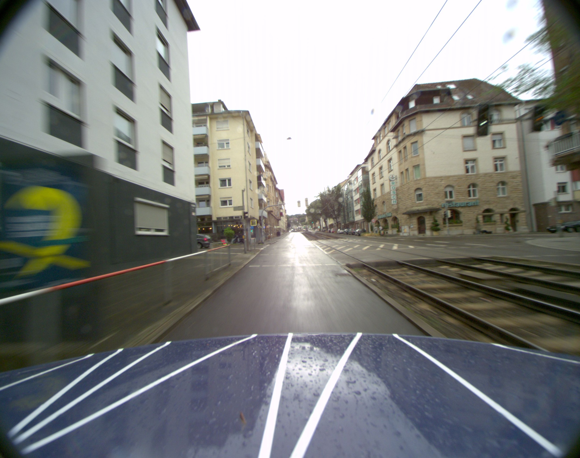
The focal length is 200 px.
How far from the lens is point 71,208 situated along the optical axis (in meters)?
2.66

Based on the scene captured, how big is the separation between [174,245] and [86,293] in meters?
9.00

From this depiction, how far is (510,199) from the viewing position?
26874 millimetres

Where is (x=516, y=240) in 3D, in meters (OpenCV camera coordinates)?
(12.95, 0.54, 11.68)

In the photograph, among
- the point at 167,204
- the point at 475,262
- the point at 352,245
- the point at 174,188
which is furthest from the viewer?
the point at 352,245

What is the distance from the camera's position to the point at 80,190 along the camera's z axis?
105 inches

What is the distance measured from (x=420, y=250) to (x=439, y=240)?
239 inches

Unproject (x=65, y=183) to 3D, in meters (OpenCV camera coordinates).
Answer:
(-2.94, -0.62, 2.66)

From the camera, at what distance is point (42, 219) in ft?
8.78

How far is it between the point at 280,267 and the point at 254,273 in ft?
5.08

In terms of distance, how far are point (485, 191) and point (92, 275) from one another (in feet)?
124

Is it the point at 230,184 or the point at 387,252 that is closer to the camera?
the point at 387,252

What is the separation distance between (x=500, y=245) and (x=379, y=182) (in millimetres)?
32190

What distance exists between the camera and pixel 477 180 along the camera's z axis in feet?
89.8

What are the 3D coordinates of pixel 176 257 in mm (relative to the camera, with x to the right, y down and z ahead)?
(-6102, 1400, 10843)

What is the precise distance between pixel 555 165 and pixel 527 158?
2938 millimetres

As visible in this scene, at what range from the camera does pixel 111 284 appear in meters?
2.89

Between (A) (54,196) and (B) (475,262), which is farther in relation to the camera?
(B) (475,262)

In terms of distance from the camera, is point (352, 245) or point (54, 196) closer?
point (54, 196)

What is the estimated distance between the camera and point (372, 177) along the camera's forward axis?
4308 centimetres

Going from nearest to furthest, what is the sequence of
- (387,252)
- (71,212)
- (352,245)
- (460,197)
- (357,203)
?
(71,212) → (387,252) → (352,245) → (460,197) → (357,203)

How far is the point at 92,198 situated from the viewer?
2.84 metres

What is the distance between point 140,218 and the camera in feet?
28.3
